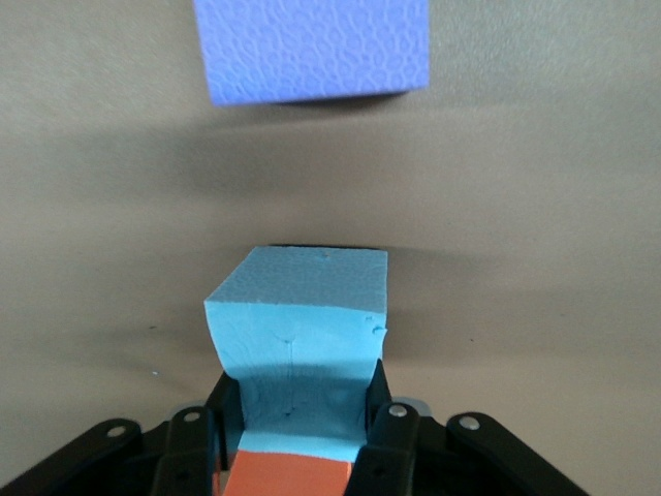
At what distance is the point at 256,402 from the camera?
0.140 m

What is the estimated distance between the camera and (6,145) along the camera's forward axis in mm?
177

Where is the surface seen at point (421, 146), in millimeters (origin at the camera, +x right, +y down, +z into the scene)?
(35, -41, 160)

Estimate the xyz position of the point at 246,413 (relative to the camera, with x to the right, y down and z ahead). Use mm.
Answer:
(-31, 59, 142)

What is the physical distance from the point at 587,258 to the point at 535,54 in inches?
3.38

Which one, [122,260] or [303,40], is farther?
[122,260]

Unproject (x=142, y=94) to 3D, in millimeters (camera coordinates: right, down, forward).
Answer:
(-79, -64, 164)

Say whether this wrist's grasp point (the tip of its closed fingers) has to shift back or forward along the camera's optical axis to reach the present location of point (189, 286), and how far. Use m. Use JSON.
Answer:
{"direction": "forward", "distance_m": 0.028}

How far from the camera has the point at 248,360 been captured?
5.26 inches

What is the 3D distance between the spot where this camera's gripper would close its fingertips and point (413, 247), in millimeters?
77

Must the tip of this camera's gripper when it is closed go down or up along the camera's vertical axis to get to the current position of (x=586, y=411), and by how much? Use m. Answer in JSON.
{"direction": "down", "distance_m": 0.019}

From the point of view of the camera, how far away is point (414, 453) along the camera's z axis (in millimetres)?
98

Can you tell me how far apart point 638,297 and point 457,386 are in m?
0.089

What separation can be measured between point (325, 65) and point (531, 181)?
0.339 ft

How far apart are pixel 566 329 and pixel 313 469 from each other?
12.7 centimetres

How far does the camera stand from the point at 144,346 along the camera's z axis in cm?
20.6

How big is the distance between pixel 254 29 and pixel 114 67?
3.75 inches

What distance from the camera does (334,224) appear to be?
17.4 cm

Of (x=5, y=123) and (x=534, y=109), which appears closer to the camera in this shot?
(x=534, y=109)

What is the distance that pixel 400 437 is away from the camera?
0.103 meters

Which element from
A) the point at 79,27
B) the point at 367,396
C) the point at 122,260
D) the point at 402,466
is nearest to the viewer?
the point at 402,466

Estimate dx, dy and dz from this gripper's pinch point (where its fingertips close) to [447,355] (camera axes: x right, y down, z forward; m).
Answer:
(0.065, -0.009, 0.026)

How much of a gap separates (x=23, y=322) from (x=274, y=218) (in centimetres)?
15.1

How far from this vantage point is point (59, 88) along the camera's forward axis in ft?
0.546

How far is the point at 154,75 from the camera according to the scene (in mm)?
161

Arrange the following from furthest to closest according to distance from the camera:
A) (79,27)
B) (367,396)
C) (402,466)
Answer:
(79,27) > (367,396) > (402,466)

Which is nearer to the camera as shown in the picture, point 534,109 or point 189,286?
point 534,109
